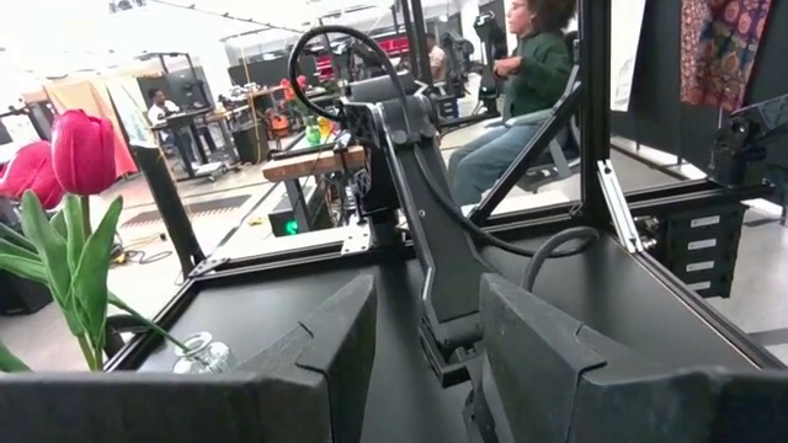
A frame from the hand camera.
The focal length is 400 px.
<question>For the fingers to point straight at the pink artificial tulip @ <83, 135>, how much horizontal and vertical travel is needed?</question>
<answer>Move 18.1 centimetres left and 2.8 centimetres up to align with the pink artificial tulip @ <83, 135>.</answer>
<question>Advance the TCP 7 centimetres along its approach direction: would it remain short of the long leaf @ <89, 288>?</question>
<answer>yep</answer>
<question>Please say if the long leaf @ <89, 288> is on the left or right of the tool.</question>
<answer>Left, I think.</answer>
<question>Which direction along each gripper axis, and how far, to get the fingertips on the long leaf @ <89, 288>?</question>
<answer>The TCP reaches the long leaf @ <89, 288> after a tool-frame translation of 20.1 centimetres left, 6.5 centimetres down and 11.9 centimetres forward.</answer>
